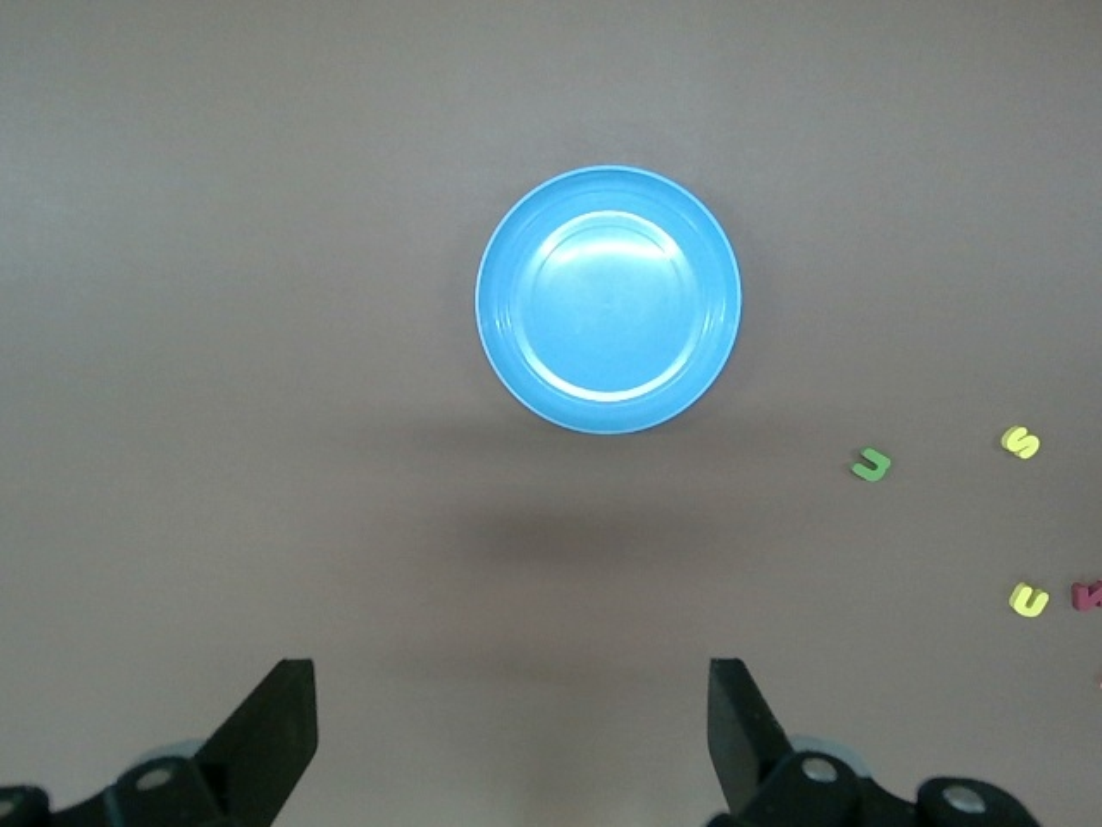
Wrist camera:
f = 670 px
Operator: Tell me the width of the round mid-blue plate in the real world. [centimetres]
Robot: 19.6 cm
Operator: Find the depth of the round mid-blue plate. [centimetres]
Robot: 51.2 cm
